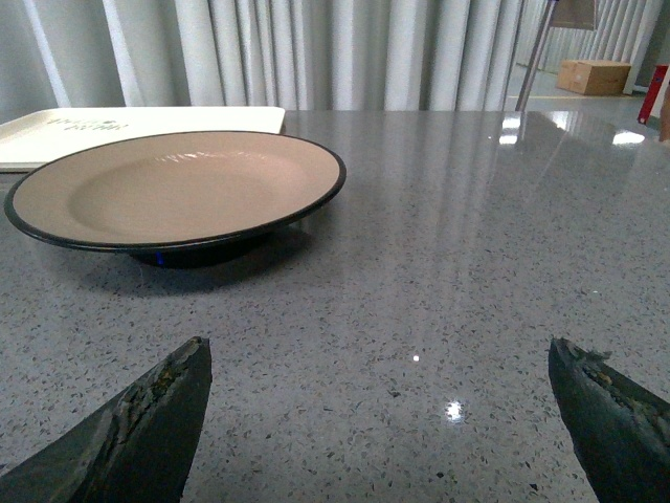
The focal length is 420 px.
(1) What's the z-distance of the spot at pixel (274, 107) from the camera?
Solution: 27.0 inches or so.
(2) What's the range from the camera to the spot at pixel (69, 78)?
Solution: 27.0 inches from the camera.
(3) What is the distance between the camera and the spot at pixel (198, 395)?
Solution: Approximately 3.6 inches.
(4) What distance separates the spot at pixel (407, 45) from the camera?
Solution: I'd estimate 26.1 inches.
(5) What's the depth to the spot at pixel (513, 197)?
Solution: Its depth is about 15.3 inches.
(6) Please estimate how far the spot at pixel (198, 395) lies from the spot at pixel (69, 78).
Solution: 31.3 inches
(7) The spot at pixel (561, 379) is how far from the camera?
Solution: 3.7 inches.
